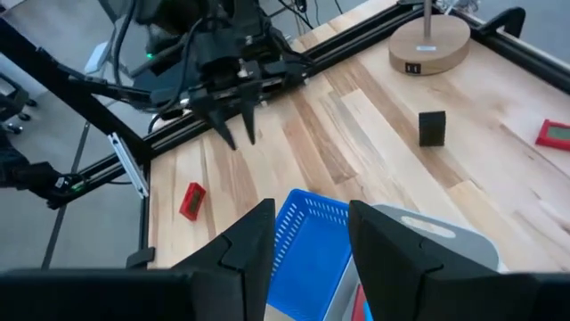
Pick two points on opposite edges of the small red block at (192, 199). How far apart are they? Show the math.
Physical size ≈ 6.5 cm
Opposite edges: (186, 217), (198, 184)
Apparent size = sqrt((198 - 186)^2 + (217 - 184)^2) = 35 px
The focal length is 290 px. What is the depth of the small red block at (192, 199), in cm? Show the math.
Distance = focal length * physical size / apparent size = 290 * 6.5 / 35 = 53.9 cm
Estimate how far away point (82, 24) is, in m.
4.568
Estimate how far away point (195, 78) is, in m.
0.357
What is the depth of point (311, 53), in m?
0.677
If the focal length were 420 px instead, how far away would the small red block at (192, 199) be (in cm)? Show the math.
Distance = focal length * physical size / apparent size = 420 * 6.5 / 35 = 78.0 cm
